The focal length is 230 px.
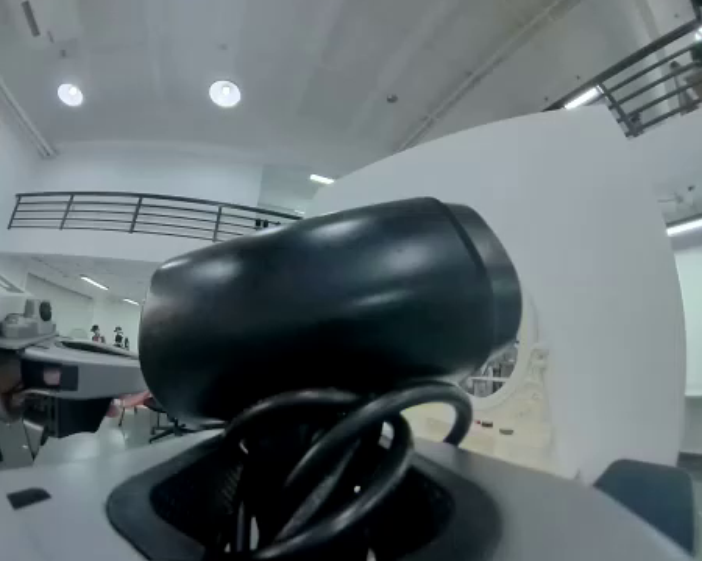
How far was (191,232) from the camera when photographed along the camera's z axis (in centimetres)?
330.3

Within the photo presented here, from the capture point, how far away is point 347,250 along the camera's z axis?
0.087m

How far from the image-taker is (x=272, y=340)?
0.076m

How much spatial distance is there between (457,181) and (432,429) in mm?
1282

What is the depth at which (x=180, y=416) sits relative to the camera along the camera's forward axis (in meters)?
0.073

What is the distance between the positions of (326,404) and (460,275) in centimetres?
6.7

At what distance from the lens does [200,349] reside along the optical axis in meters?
0.071

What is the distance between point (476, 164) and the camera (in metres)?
1.194

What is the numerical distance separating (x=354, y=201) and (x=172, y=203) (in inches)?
120.85

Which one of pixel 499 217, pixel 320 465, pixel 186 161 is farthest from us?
pixel 186 161

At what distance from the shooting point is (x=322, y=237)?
9.0cm

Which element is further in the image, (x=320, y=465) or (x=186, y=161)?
(x=186, y=161)

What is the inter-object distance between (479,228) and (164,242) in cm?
403.9

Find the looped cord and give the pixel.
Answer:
(333, 465)

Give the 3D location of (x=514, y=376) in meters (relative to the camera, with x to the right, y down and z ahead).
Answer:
(0.651, 0.343, 0.820)

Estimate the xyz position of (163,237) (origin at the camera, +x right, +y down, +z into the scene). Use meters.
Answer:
(-2.806, -0.768, 2.906)

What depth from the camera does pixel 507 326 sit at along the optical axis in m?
0.090

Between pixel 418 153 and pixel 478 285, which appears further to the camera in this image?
pixel 418 153
